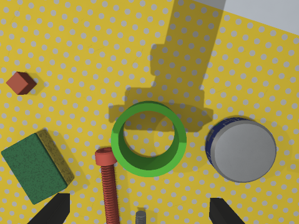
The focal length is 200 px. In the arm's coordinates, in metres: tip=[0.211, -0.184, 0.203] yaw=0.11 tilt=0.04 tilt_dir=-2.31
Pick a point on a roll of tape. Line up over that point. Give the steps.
Roll of tape: pixel (148, 163)
Going straight down, the gripper lands at: (146, 131)
Gap right in the image ≈ 0.006 m
Gap up in the image ≈ -0.041 m
Image right, in the arm's axes = (cos(yaw), sin(yaw)) = (cos(0.11), sin(0.11)) = (0.994, 0.110)
Image up, in the arm's axes = (-sin(yaw), cos(yaw)) = (-0.110, 0.994)
Move = gap right × image right + gap up × image up = 0.006 × (0.994, 0.110) + (-0.041) × (-0.110, 0.994) = (0.010, -0.040) m
Target = tip + move = (0.211, -0.184) + (0.010, -0.040) = (0.221, -0.224) m
Distance to move = √(0.010² + (-0.040)²) = 0.041 m
Lined up already (within 0.02 m)? 0.041 ≥ 0.02, so no
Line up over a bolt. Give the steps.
Bolt: pixel (108, 183)
Going straight down, the gripper lands at: (146, 131)
Gap right in the image ≈ -0.050 m
Gap up in the image ≈ -0.073 m
Image right, in the arm's axes = (cos(yaw), sin(yaw)) = (cos(0.11), sin(0.11)) = (0.994, 0.110)
Image up, in the arm's axes = (-sin(yaw), cos(yaw)) = (-0.110, 0.994)
Move = gap right × image right + gap up × image up = -0.050 × (0.994, 0.110) + (-0.073) × (-0.110, 0.994) = (-0.042, -0.078) m
Target = tip + move = (0.211, -0.184) + (-0.042, -0.078) = (0.169, -0.262) m
Distance to move = √((-0.042)² + (-0.078)²) = 0.089 m
Lined up already (within 0.02 m)? 0.089 ≥ 0.02, so no
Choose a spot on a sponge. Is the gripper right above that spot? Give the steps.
Sponge: pixel (38, 166)
Going straight down, the gripper lands at: (146, 131)
Gap right in the image ≈ -0.147 m
Gap up in the image ≈ -0.049 m
Image right, in the arm's axes = (cos(yaw), sin(yaw)) = (cos(0.11), sin(0.11)) = (0.994, 0.110)
Image up, in the arm's axes = (-sin(yaw), cos(yaw)) = (-0.110, 0.994)
Move = gap right × image right + gap up × image up = -0.147 × (0.994, 0.110) + (-0.049) × (-0.110, 0.994) = (-0.141, -0.065) m
Target = tip + move = (0.211, -0.184) + (-0.141, -0.065) = (0.070, -0.249) m
Distance to move = √((-0.141)² + (-0.065)²) = 0.155 m
Lined up (within 0.02 m)? 0.155 ≥ 0.02, so no
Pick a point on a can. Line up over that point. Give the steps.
Can: pixel (240, 150)
Going straight down, the gripper lands at: (146, 131)
Gap right in the image ≈ 0.122 m
Gap up in the image ≈ -0.013 m
Image right, in the arm's axes = (cos(yaw), sin(yaw)) = (cos(0.11), sin(0.11)) = (0.994, 0.110)
Image up, in the arm's axes = (-sin(yaw), cos(yaw)) = (-0.110, 0.994)
Move = gap right × image right + gap up × image up = 0.122 × (0.994, 0.110) + (-0.013) × (-0.110, 0.994) = (0.123, 0.000) m
Target = tip + move = (0.211, -0.184) + (0.123, 0.000) = (0.334, -0.184) m
Distance to move = √(0.123² + 0.000²) = 0.123 m
Lined up already (within 0.02 m)? 0.123 ≥ 0.02, so no
